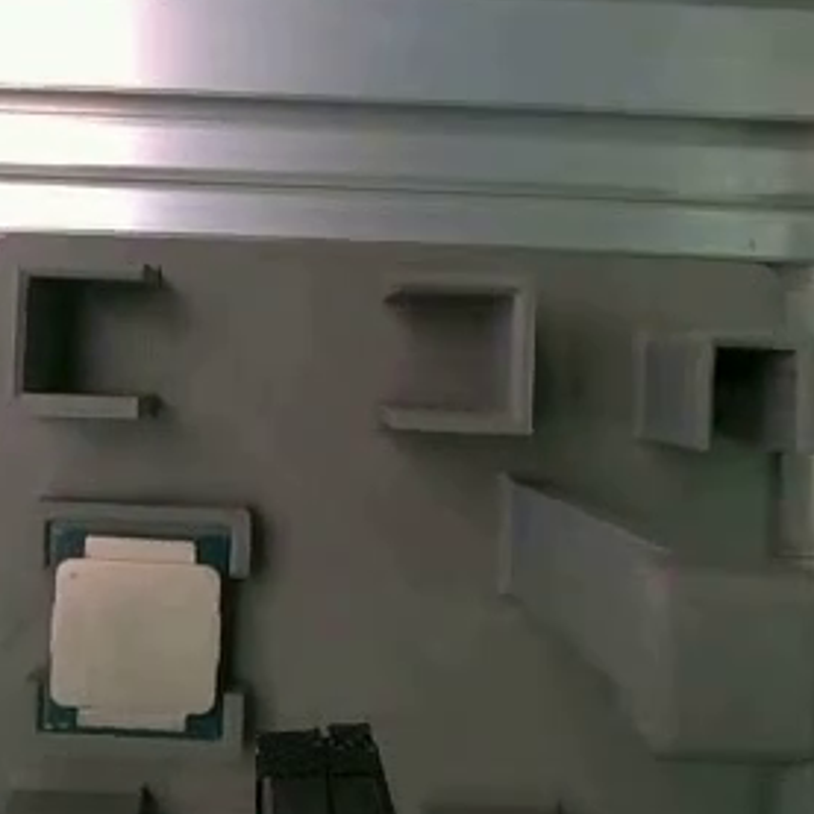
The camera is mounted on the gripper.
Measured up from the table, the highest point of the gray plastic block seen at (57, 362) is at 4.6 cm.
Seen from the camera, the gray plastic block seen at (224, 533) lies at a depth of 30.5 cm.
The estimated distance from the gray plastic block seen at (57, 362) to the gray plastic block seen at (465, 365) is 10.9 cm.
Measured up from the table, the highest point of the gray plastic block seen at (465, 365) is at 4.6 cm.
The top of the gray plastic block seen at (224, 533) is 2.0 cm above the table.
